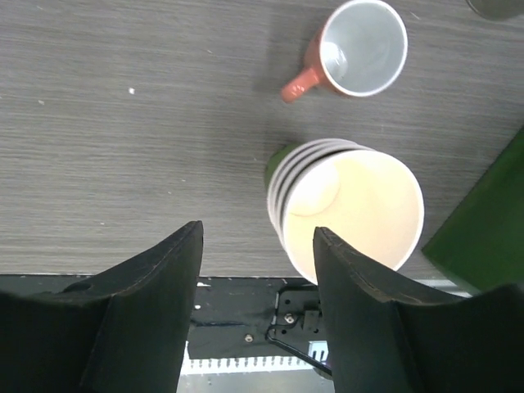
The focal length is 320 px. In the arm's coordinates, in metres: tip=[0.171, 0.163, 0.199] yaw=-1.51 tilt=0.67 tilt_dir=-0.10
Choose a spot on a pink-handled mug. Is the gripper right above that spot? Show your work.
Pink-handled mug: pixel (359, 49)
Going straight down, the gripper lands at: (238, 174)
Gap right in the image ~ 0.106 m
Gap up in the image ~ 0.118 m
Image right, in the arm's axes = (cos(yaw), sin(yaw)) = (cos(-1.51), sin(-1.51)) = (0.061, -0.998)
Image up, in the arm's axes = (-sin(yaw), cos(yaw)) = (0.998, 0.061)
Move = gap right * image right + gap up * image up = 0.106 * (0.061, -0.998) + 0.118 * (0.998, 0.061) = (0.124, -0.099) m
Goal = tip + move = (0.171, 0.163) + (0.124, -0.099) = (0.295, 0.064) m
Distance to move = sqrt(0.124**2 + (-0.099)**2) = 0.159 m
Lined up (within 0.02 m)? 0.159 >= 0.02, so no
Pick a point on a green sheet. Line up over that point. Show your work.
Green sheet: pixel (490, 221)
Going straight down, the gripper lands at: (238, 174)
Gap right in the image ~ 0.264 m
Gap up in the image ~ -0.046 m
Image right, in the arm's axes = (cos(yaw), sin(yaw)) = (cos(-1.51), sin(-1.51)) = (0.061, -0.998)
Image up, in the arm's axes = (-sin(yaw), cos(yaw)) = (0.998, 0.061)
Move = gap right * image right + gap up * image up = 0.264 * (0.061, -0.998) + (-0.046) * (0.998, 0.061) = (-0.030, -0.266) m
Goal = tip + move = (0.171, 0.163) + (-0.030, -0.266) = (0.141, -0.103) m
Distance to move = sqrt((-0.030)**2 + (-0.266)**2) = 0.268 m
Lined up before moving (within 0.02 m)? 0.268 >= 0.02, so no
